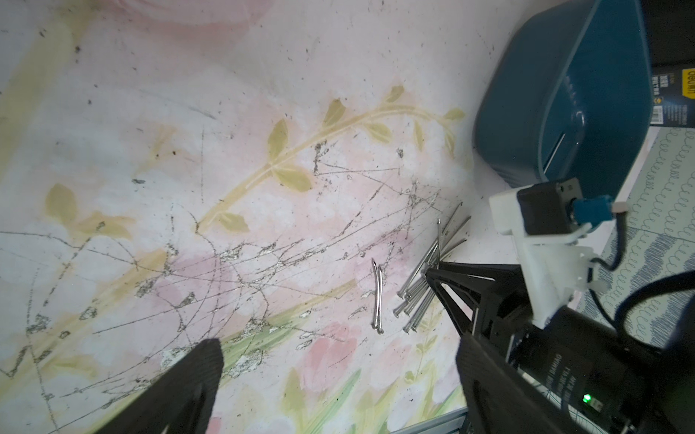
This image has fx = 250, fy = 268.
the point at (238, 405) depth from viewpoint:
20.9cm
the point at (69, 41) z-depth:
10.7cm
measured depth of the point at (91, 232):
12.9cm
the point at (276, 346) depth beyond the point at (220, 297):
3.6cm
the point at (70, 270) camera distance:
12.9cm
the point at (82, 265) range from camera:
13.1cm
the point at (82, 265) → the point at (220, 297) length:
7.5cm
